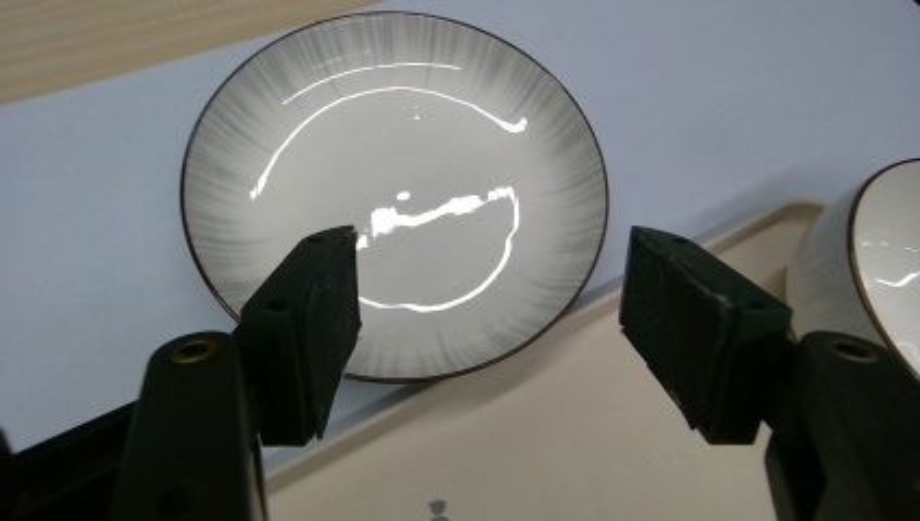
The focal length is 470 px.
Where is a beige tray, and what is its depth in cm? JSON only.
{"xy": [563, 433], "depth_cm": 19.6}
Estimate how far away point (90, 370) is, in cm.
18.7
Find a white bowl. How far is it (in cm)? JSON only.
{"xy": [873, 261], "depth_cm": 23.5}
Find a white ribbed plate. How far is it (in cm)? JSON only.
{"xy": [395, 185], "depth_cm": 22.8}
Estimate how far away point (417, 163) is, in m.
0.234
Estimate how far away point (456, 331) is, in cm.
19.9
